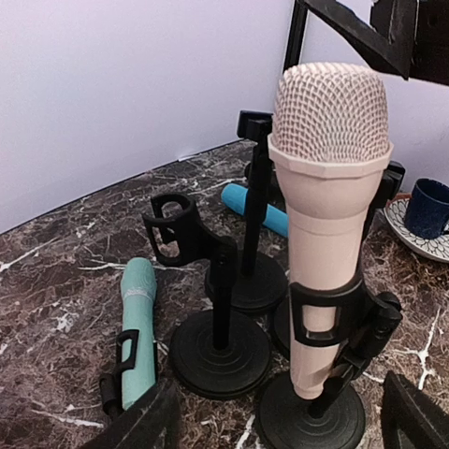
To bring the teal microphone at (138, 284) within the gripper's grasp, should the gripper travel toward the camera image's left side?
yes
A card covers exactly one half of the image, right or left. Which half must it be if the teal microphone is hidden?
left
